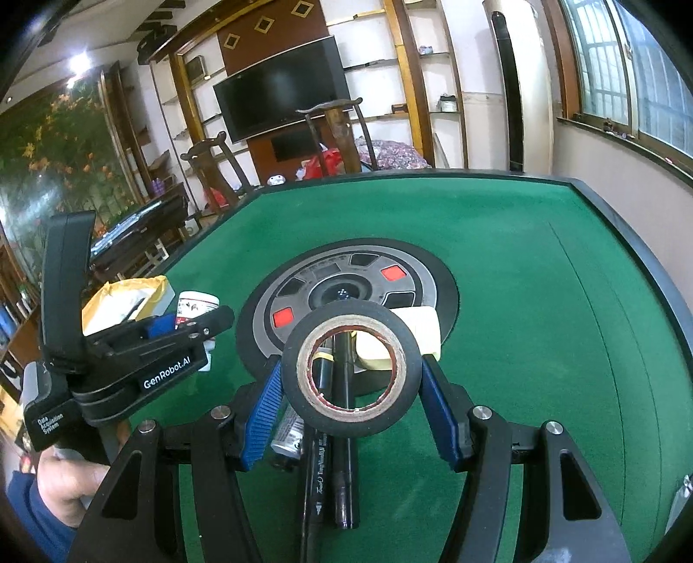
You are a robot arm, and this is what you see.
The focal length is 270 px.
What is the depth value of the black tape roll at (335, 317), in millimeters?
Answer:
113 mm
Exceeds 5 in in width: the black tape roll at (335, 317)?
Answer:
No
